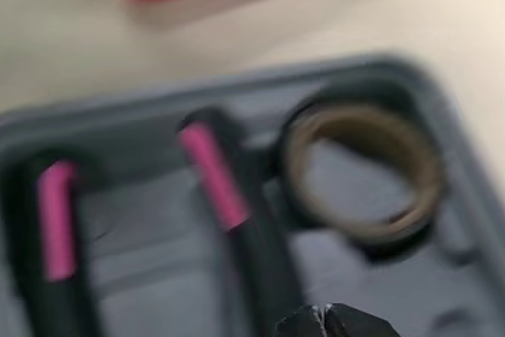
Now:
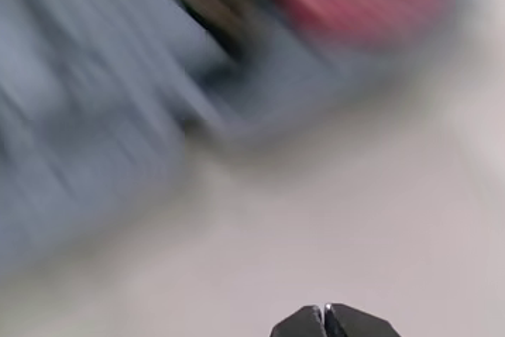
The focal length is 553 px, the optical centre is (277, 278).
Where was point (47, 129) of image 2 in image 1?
out of view
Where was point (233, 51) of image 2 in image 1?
out of view
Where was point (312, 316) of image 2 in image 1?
on the gripper
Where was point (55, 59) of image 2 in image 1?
out of view
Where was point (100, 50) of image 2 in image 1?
out of view
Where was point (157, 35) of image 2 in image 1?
out of view
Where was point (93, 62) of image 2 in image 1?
out of view
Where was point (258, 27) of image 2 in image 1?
out of view
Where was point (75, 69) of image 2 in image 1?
out of view
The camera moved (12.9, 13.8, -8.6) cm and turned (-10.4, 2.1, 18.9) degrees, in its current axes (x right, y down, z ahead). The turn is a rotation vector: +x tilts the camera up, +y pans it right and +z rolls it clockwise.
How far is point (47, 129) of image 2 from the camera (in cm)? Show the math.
In image 1: out of view, so can't triangulate
Estimated depth ≈ 18.8 cm
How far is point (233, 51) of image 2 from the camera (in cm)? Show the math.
In image 1: out of view, so can't triangulate
Estimated depth ≈ 19.9 cm
